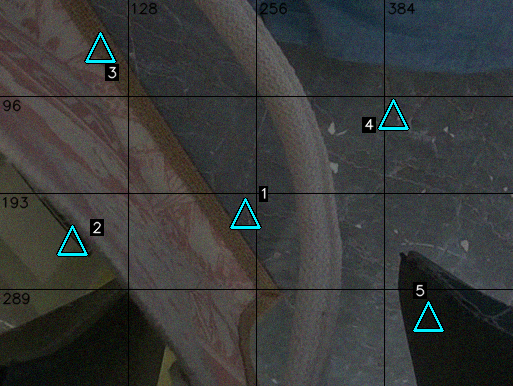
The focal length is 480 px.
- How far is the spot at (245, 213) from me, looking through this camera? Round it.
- Around 0.32 m.
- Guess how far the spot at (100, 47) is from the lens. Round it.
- Around 0.29 m.
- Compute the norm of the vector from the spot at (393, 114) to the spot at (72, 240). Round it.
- Around 0.20 m.
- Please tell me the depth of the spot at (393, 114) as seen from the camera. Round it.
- Around 0.30 m.
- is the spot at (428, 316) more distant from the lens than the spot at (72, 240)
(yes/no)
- No.
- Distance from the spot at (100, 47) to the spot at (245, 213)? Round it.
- Around 0.13 m.
